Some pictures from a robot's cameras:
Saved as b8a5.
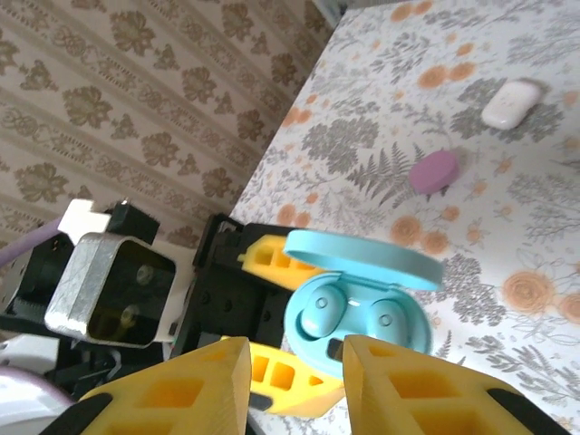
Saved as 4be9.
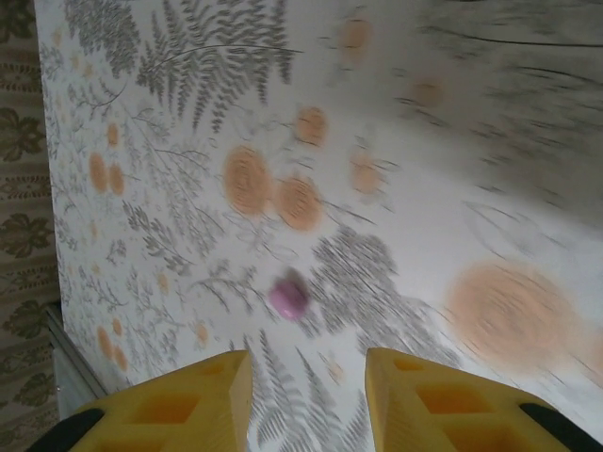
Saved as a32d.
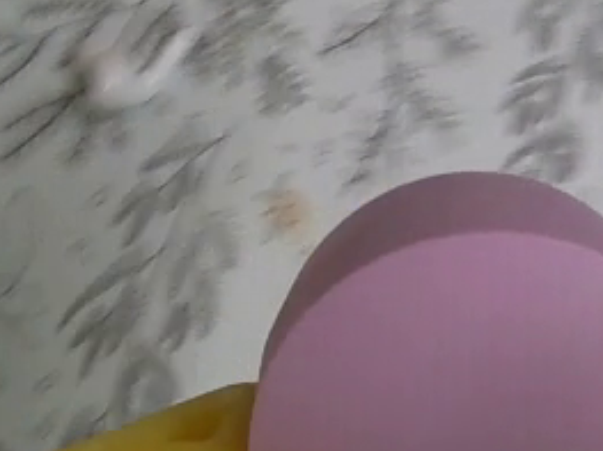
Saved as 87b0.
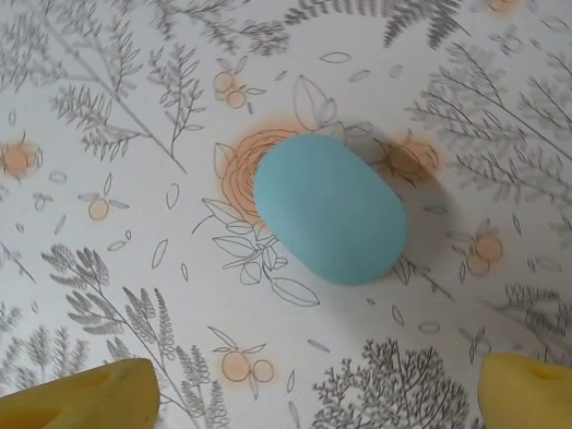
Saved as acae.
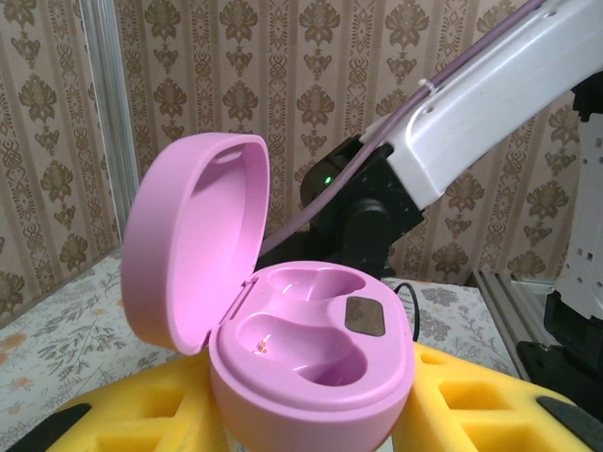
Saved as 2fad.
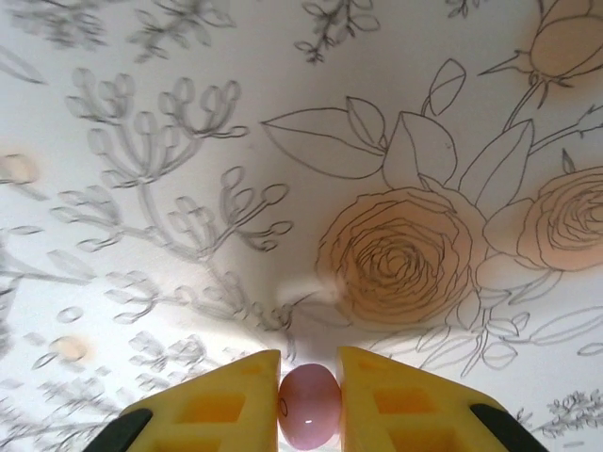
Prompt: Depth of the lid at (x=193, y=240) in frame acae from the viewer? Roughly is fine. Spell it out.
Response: nine centimetres

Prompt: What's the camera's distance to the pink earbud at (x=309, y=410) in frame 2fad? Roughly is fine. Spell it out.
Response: eight centimetres

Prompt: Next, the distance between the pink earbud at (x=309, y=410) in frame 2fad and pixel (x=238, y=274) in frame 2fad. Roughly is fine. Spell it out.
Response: four centimetres

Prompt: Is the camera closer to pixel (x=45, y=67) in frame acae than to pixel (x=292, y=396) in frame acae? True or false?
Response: false

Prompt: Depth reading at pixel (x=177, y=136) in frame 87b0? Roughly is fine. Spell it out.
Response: nineteen centimetres

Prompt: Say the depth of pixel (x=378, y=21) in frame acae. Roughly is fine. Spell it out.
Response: fifty-nine centimetres

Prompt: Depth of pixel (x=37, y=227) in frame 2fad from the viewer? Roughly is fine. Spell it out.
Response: nine centimetres

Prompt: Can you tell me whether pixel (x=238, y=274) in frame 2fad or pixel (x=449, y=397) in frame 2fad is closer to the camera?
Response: pixel (x=449, y=397) in frame 2fad

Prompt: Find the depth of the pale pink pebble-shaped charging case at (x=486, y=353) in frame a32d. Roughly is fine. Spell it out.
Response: seven centimetres

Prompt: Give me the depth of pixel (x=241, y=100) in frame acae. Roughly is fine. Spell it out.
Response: sixty-eight centimetres

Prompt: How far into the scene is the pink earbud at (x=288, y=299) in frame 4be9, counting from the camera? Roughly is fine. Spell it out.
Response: nineteen centimetres

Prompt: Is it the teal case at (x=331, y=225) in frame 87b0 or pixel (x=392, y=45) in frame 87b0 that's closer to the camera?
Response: the teal case at (x=331, y=225) in frame 87b0

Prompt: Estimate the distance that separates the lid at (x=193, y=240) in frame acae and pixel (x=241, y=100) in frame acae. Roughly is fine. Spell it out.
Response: sixty-four centimetres

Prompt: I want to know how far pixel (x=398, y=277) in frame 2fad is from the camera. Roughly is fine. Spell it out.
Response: nine centimetres

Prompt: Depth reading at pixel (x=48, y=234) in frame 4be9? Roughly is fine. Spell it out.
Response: fifty-four centimetres

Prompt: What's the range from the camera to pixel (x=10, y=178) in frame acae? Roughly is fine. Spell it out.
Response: fifty-four centimetres

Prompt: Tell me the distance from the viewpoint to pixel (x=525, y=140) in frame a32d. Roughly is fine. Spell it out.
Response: twenty-five centimetres

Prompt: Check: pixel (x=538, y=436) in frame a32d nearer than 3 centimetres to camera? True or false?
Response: false

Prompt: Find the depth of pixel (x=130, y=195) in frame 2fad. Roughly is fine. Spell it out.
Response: eight centimetres

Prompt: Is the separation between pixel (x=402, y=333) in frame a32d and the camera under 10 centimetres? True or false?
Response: true

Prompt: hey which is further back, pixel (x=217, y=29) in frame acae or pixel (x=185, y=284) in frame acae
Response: pixel (x=217, y=29) in frame acae

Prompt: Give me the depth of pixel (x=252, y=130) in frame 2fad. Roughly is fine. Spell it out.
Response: eight centimetres

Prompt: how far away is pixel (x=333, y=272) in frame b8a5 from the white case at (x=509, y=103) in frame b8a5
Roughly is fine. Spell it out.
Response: thirty-seven centimetres

